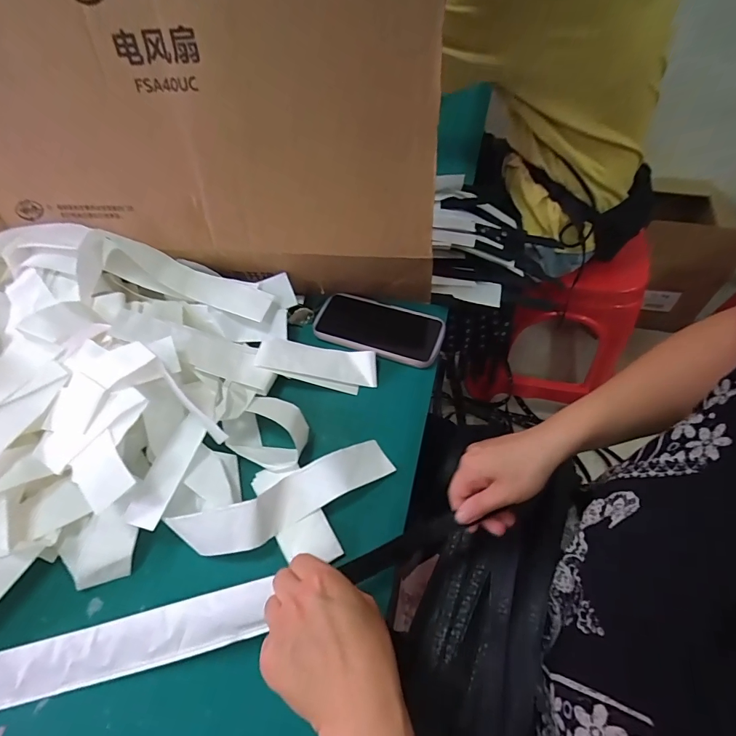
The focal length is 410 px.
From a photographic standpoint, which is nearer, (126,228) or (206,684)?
(206,684)

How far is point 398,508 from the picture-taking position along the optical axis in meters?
0.432

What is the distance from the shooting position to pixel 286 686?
254 mm

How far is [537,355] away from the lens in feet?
4.721

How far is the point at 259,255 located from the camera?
533 mm

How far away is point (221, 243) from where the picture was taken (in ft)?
1.718

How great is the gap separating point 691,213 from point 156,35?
5.028 feet

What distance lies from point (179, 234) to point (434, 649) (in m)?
0.564

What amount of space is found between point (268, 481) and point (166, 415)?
0.430ft

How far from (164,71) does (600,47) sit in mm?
620

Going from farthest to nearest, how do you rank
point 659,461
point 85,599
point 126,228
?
point 126,228
point 85,599
point 659,461

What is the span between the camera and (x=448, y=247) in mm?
619

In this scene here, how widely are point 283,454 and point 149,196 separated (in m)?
0.359

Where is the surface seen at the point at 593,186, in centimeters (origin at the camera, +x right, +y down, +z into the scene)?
(42.4, -34.0, 76.9)

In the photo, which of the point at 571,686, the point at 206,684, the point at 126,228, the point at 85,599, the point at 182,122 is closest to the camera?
the point at 571,686

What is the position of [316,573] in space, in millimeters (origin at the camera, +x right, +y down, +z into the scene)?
(-36, 143, 286)

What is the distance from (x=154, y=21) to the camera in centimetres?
40.6

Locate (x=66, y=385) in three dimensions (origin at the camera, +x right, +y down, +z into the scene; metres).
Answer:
(-0.322, 0.018, 0.437)

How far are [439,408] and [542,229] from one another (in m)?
0.594

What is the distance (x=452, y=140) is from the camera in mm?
872

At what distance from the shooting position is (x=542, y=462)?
36.9 centimetres

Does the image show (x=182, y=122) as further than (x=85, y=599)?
Yes
